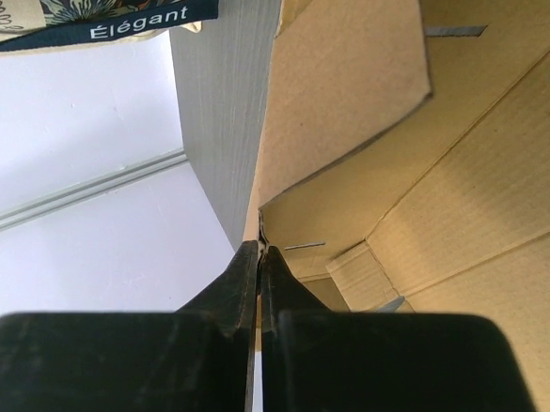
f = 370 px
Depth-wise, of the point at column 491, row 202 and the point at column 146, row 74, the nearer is the point at column 491, row 202.
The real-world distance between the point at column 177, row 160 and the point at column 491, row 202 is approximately 78.0 cm.
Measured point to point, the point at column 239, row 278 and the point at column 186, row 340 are 7.2 cm apart.
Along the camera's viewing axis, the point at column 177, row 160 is 86.1 cm out.
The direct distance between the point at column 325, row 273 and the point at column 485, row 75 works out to 19.1 cm.
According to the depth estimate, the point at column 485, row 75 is 13.6 cm from the camera.
